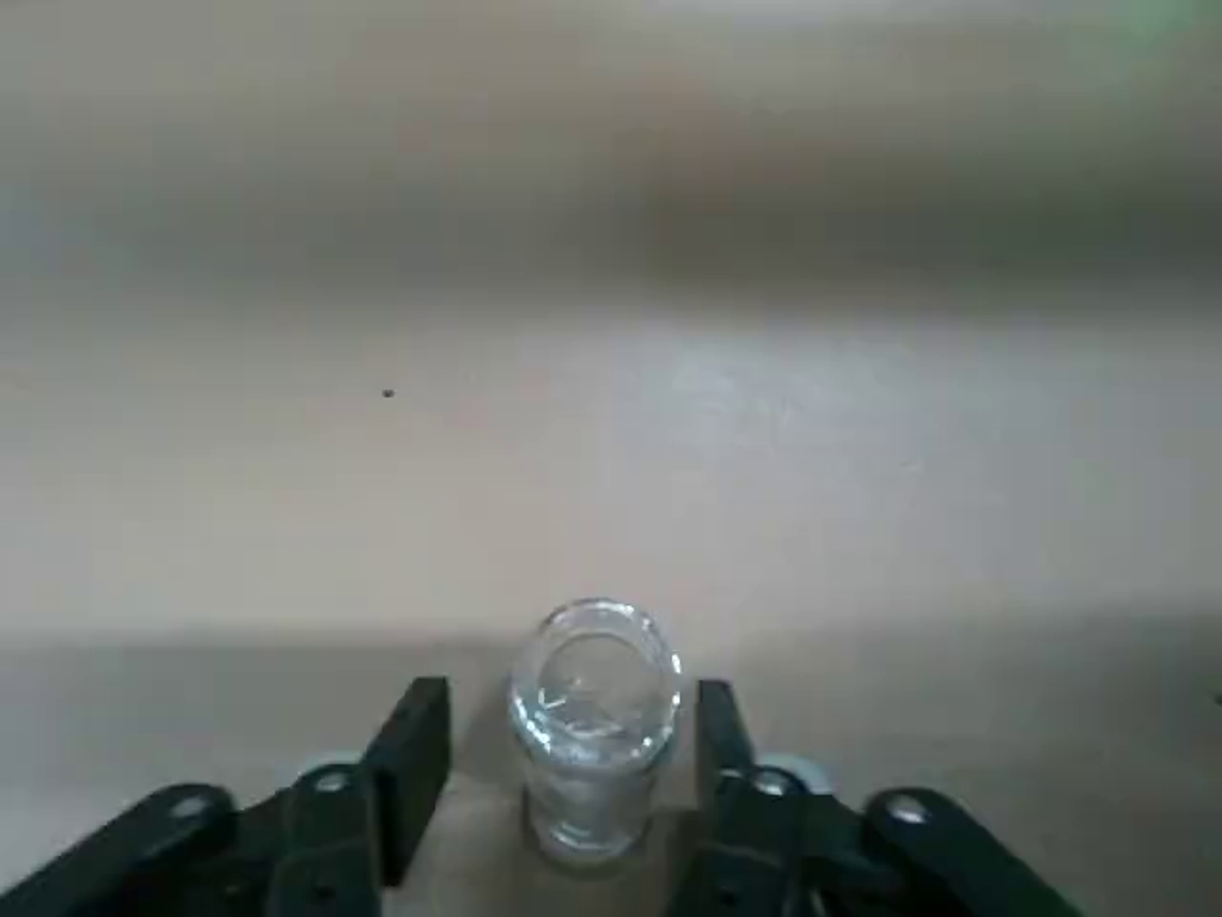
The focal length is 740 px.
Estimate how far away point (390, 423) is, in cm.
21.3
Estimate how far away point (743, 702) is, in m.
0.171
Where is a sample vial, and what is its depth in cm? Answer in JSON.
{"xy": [592, 732], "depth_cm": 12.2}
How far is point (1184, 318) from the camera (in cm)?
24.8
